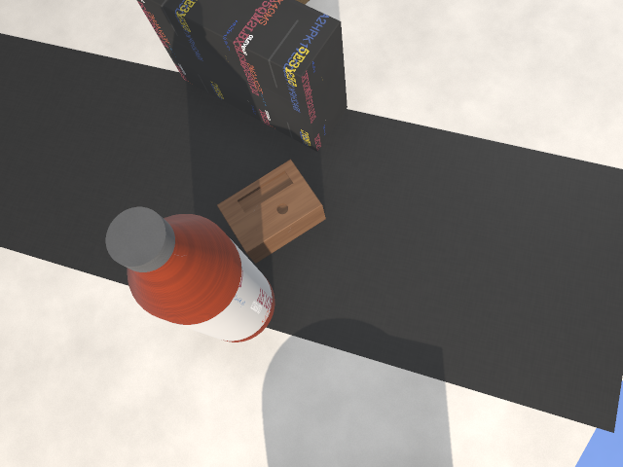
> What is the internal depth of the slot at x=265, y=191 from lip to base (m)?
0.004 m
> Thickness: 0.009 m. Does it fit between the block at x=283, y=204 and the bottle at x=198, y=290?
no
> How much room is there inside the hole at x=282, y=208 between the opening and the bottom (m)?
0.003 m
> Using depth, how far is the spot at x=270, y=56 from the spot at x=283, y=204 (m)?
0.119 m
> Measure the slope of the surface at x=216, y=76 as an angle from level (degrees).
90°
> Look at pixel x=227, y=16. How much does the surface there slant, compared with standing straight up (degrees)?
90°
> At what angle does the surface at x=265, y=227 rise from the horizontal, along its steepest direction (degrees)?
0°
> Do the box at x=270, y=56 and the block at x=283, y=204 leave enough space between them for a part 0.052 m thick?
no
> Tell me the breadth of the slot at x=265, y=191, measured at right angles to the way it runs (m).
0.014 m
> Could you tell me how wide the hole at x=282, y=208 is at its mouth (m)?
0.009 m
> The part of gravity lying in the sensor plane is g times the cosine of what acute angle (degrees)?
72°
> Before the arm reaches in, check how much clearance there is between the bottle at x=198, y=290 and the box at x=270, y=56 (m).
0.122 m
